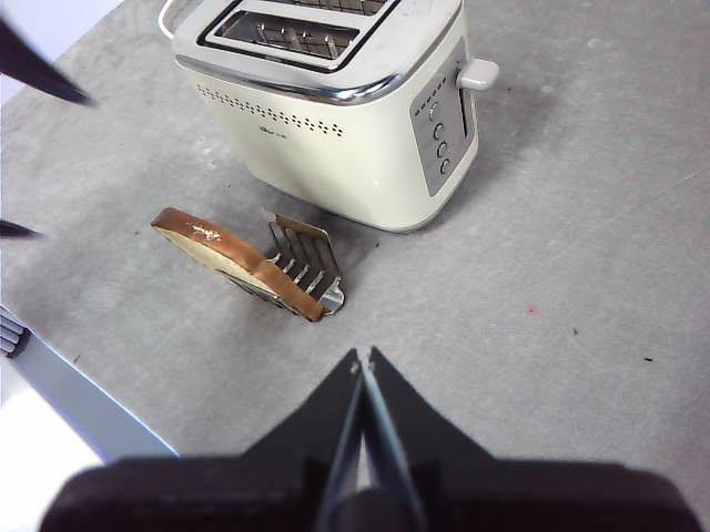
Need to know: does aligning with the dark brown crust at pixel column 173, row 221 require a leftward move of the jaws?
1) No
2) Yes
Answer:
2
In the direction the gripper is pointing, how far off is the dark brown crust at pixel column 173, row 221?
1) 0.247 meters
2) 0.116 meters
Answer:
1
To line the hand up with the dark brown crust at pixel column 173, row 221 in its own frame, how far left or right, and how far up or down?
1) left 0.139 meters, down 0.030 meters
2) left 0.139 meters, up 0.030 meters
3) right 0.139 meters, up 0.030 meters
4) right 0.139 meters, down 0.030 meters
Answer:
1
